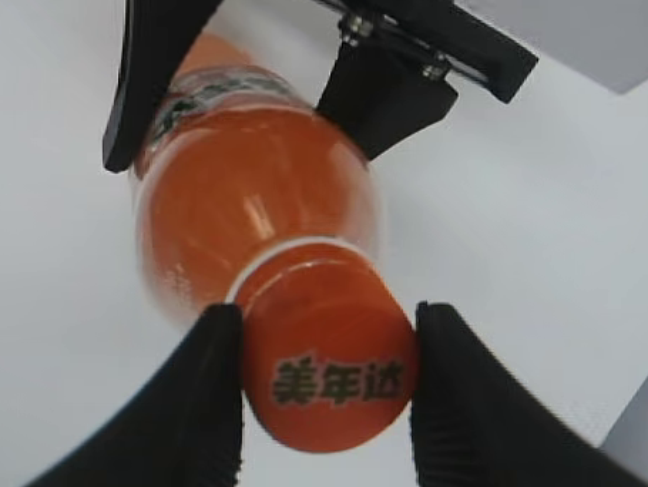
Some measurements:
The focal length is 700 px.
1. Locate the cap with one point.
(328, 376)
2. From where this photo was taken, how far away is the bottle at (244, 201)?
Looks like 0.15 metres.
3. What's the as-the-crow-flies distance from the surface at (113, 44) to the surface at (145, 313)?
0.13 metres
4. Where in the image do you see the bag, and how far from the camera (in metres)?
I don't see the bag anywhere in the frame.
